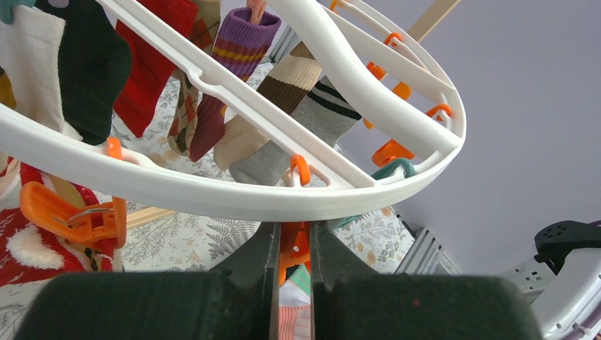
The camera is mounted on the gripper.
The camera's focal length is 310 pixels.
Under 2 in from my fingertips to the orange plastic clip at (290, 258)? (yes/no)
yes
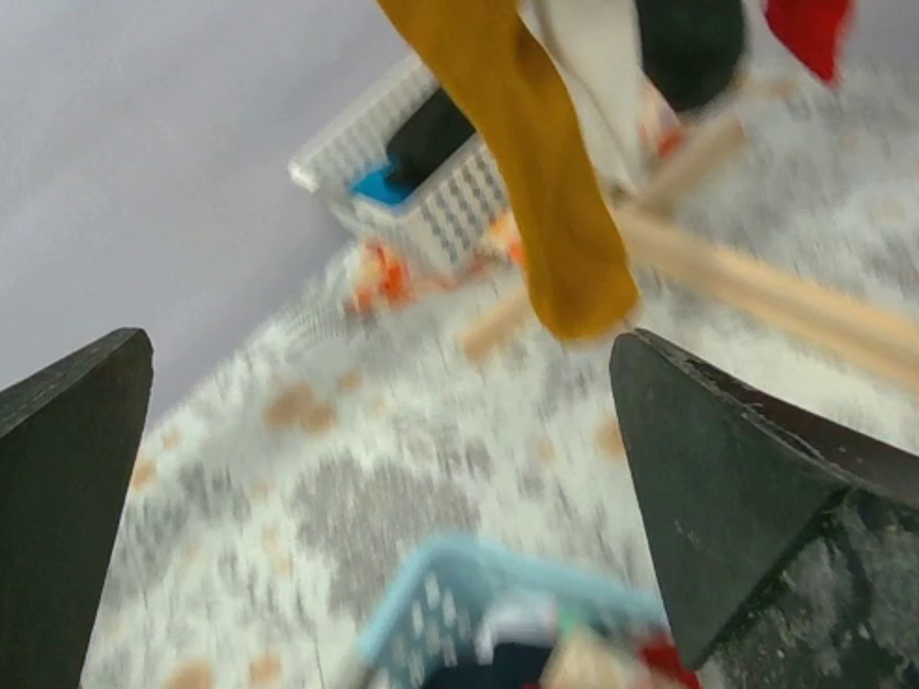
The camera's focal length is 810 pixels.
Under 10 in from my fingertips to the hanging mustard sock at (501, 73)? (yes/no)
yes
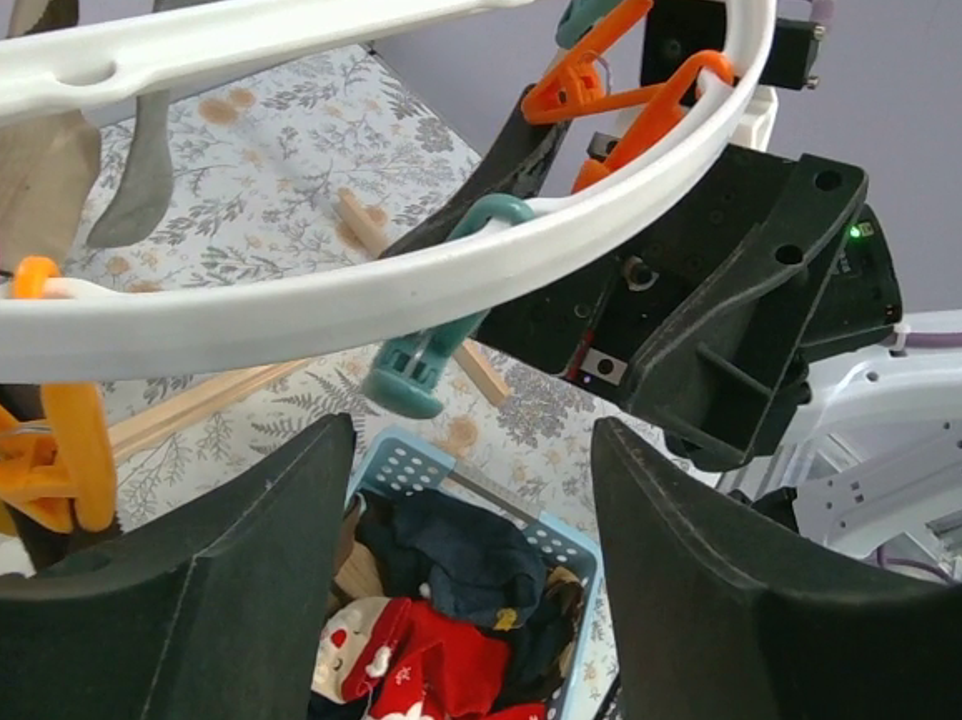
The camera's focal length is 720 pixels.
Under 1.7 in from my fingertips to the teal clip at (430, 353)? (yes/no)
yes
